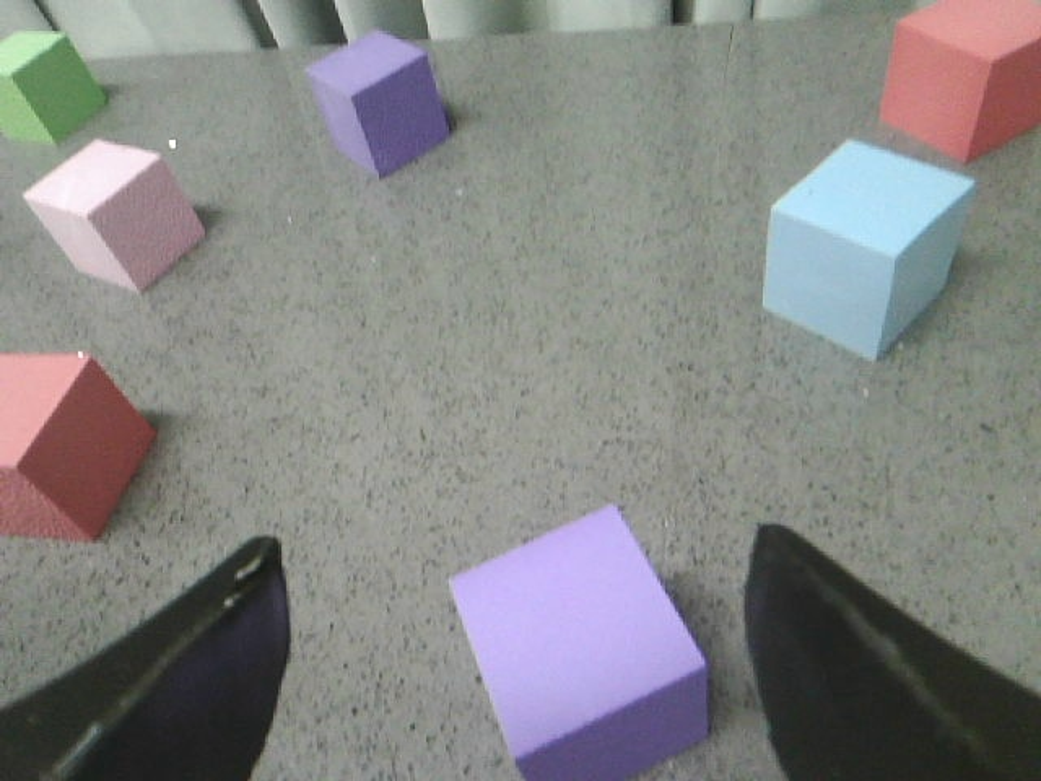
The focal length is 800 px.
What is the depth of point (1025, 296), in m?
0.372
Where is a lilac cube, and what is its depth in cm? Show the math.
Location: (578, 640)
Opposite edges: (491, 701), (678, 614)
Size in pixels = √((678 - 491)² + (701 - 614)²) = 206 px
Actual size ≈ 6.0 cm
Distance from the camera = focal length · actual size / size in pixels = 800 · 6.0 / 206 = 23.3 cm
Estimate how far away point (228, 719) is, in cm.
8.7
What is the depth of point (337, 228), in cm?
50.2
